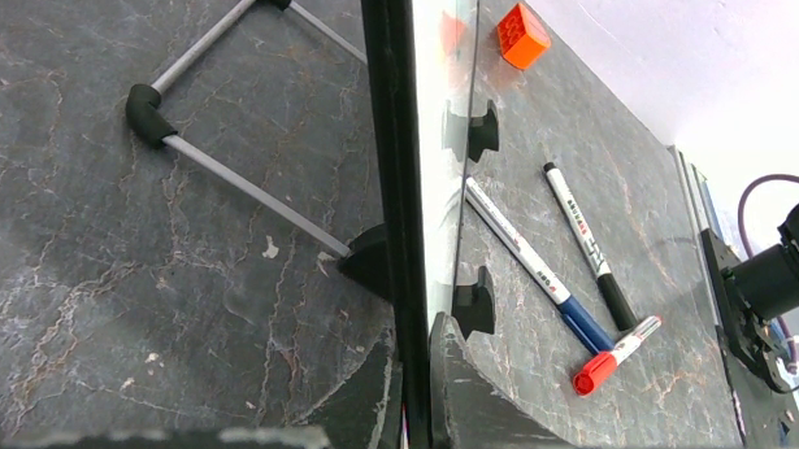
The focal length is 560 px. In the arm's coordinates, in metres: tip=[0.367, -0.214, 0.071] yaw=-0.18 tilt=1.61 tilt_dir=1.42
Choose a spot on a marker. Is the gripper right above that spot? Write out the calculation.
Marker: pixel (621, 310)
Spot straight below the gripper: (307, 419)
Error right in the image ≈ 0.215 m
Error up in the image ≈ 0.141 m
Image right, in the arm's axes = (cos(yaw), sin(yaw)) = (cos(-0.18), sin(-0.18)) = (0.984, -0.179)
Image up, in the arm's axes = (-sin(yaw), cos(yaw)) = (0.179, 0.984)
Move = error right × image right + error up × image up = 0.215 × (0.984, -0.179) + 0.141 × (0.179, 0.984) = (0.237, 0.100) m
New position = tip + move = (0.367, -0.214) + (0.237, 0.100) = (0.604, -0.114) m
Distance to move = √(0.237² + 0.100²) = 0.257 m
Lined up (within 0.02 m)? 0.257 ≥ 0.02, so no
